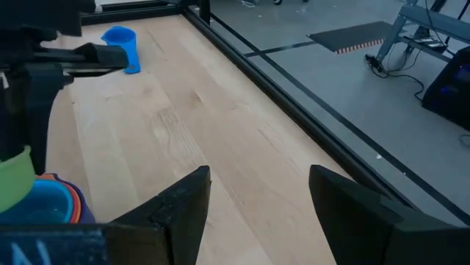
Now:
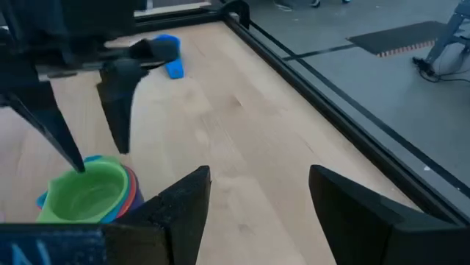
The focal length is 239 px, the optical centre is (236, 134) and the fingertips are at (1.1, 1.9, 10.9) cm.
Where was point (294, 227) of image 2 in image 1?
[257, 222]
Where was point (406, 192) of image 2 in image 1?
[359, 181]
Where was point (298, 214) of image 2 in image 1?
[261, 208]
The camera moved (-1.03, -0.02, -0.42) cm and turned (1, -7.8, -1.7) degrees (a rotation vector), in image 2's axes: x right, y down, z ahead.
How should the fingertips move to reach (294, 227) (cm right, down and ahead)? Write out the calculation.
Match in image 1: (257, 222)
Lens distortion: small
Without the rotation = (257, 222) rotated by (-1, 7.8, 1.7) degrees = (288, 230)
Disparity in x = 288 − 294 = -6 px, too small to triangulate
Depth by eye ≈ 26.1 cm
Right of the camera ≈ 6.5 cm
Down from the camera ≈ 10.3 cm
Offset = (right, down, depth) − fingertips = (6.5, 10.3, 26.1) − (1.1, 1.9, 10.9) = (5.4, 8.4, 15.2) cm
Between the fingers? no
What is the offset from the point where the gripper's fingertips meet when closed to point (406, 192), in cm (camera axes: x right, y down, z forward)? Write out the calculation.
Match in image 1: (359, 181)
Lens distortion: small
Without the rotation = (359, 181) rotated by (-1, 7.8, 1.7) degrees = (402, 194)
Disparity in x = 402 − 406 = -4 px, too small to triangulate
Depth by eye ≈ 28.5 cm
Right of the camera ≈ 20.6 cm
Down from the camera ≈ 7.0 cm
Offset = (right, down, depth) − fingertips = (20.6, 7.0, 28.5) − (1.1, 1.9, 10.9) = (19.5, 5.1, 17.6) cm
Between the fingers? no
